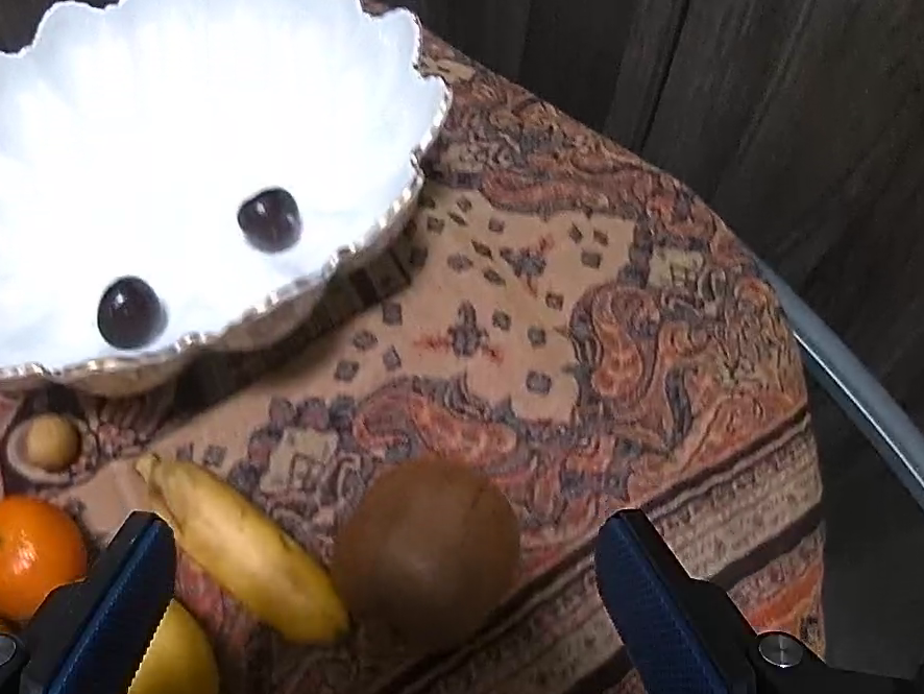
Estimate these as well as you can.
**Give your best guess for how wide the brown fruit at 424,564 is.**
about 2.1 inches

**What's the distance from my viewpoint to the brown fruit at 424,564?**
about 7.0 inches

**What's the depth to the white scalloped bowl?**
about 13.2 inches

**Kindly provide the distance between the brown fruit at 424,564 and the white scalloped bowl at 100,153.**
about 11.6 inches

